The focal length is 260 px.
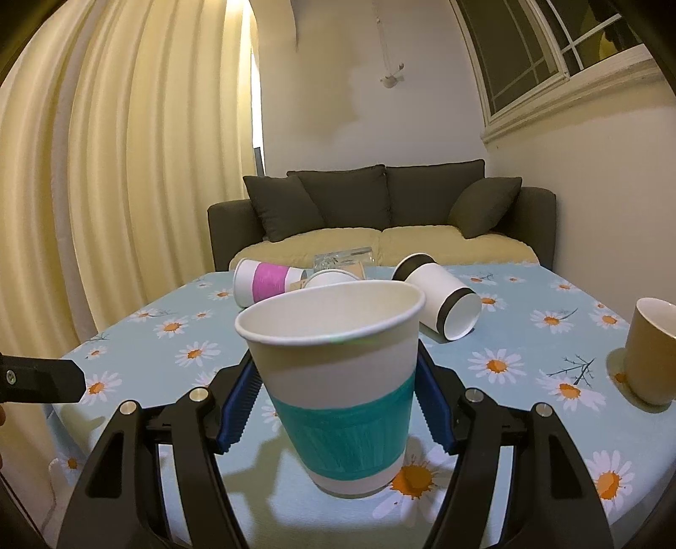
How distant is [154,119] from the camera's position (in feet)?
2.352

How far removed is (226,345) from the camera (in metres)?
0.270

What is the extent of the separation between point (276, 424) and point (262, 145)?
5.717ft

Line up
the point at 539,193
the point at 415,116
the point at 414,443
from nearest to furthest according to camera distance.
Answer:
the point at 414,443
the point at 539,193
the point at 415,116

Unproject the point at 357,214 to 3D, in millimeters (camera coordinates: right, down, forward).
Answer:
(112, -337, 1293)

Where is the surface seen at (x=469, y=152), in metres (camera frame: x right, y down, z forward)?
(0.783, -0.744, 1.231)

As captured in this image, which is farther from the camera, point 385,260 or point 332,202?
point 332,202

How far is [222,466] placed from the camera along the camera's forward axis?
119 mm

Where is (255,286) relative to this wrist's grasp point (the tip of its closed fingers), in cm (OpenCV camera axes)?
(-10.7, -2.9, 20.4)

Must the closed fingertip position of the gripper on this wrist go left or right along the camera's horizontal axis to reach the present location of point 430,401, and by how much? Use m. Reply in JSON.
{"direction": "right", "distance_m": 0.032}

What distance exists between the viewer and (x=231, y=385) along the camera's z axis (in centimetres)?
8.1

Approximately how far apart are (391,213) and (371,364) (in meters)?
1.308

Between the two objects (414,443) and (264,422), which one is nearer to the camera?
(414,443)

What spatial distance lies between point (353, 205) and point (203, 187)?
2.519 ft

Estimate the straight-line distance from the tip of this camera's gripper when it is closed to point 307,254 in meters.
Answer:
0.790

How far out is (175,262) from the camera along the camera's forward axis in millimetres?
959

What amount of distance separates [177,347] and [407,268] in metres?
0.287

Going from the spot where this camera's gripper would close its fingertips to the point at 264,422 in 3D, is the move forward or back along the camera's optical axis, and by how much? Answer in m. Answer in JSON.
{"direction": "forward", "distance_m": 0.031}

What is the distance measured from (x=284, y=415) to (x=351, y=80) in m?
1.709

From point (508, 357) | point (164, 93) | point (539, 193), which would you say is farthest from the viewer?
point (164, 93)

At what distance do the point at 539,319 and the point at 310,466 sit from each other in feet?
0.989

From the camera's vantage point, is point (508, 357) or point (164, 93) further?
point (164, 93)

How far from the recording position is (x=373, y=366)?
0.239ft

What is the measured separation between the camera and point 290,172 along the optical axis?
1346mm

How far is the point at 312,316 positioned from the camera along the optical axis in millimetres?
125

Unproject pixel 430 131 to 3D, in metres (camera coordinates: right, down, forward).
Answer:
(0.549, -0.860, 1.247)

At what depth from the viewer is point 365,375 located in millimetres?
73
